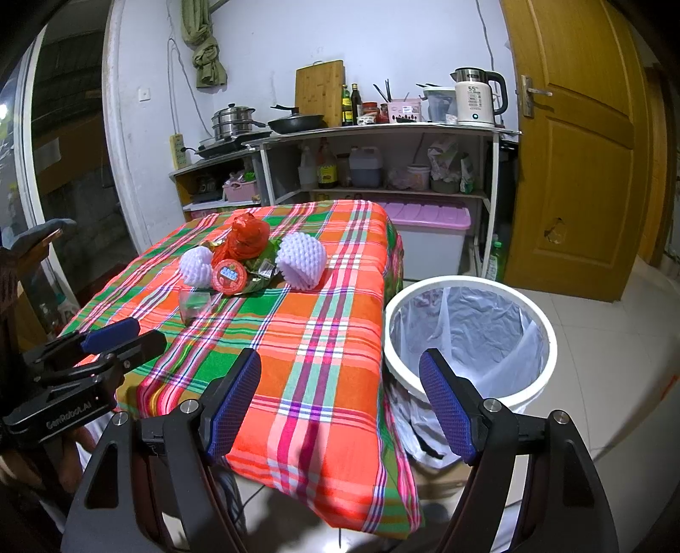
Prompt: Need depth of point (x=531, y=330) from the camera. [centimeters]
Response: roughly 29.9 centimeters

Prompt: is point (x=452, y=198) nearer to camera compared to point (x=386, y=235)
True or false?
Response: false

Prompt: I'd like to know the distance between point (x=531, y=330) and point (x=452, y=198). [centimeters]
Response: roughly 109.4 centimeters

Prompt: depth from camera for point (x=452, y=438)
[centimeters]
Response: roughly 7.2 centimeters

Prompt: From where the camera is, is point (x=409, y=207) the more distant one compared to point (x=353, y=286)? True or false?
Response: true

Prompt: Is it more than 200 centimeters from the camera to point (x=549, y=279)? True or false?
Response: false

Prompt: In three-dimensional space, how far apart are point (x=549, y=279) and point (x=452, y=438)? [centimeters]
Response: roughly 133.1 centimeters

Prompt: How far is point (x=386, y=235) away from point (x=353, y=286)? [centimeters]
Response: roughly 21.8 centimeters

